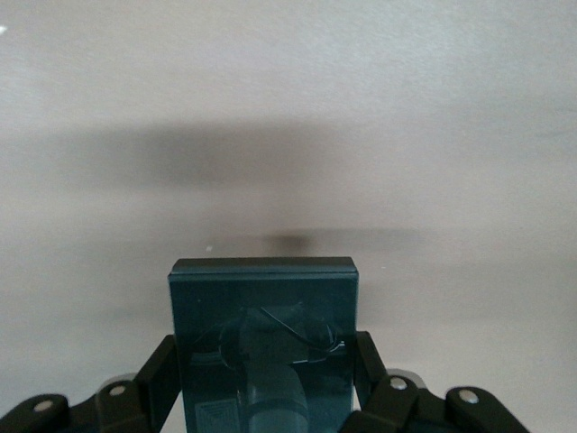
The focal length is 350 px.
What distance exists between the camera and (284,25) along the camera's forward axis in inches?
5.89

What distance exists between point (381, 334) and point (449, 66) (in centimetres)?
14.2

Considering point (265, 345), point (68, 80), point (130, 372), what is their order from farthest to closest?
point (130, 372) → point (68, 80) → point (265, 345)

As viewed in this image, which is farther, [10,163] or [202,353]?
[10,163]

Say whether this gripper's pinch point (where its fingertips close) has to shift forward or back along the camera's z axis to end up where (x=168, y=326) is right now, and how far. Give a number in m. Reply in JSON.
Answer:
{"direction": "forward", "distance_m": 0.035}

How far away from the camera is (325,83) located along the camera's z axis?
157 mm

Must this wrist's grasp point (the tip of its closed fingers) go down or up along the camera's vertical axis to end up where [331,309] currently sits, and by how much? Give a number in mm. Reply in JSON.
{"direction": "up", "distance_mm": 25}

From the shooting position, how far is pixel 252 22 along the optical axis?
0.490ft

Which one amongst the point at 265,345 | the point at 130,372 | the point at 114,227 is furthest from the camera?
the point at 130,372

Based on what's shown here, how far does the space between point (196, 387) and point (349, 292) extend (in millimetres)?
71

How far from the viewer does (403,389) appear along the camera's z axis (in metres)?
0.106

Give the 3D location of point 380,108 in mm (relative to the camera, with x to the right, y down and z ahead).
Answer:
(41, -50, 160)

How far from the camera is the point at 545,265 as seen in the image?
0.185 meters

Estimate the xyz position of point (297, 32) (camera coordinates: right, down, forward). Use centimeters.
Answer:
(0.3, -8.0, 15.0)

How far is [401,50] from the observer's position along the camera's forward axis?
15.2cm

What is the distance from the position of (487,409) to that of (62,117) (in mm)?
201

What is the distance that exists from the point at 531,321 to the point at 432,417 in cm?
13.5

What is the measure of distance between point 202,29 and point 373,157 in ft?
0.314

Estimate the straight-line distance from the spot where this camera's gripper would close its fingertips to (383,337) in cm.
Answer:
7.4

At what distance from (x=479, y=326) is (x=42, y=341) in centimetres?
25.3

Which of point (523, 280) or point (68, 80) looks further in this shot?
point (523, 280)

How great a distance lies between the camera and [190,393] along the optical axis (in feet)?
0.453

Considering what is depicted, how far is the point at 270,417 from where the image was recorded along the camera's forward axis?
0.138m

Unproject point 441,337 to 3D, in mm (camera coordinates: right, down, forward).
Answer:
(87, 69, 199)

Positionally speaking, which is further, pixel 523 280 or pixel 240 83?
pixel 523 280

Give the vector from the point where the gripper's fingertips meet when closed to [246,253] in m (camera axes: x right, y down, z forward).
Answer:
(-0.012, -0.041, 0.020)

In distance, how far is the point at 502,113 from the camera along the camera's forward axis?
6.31 inches
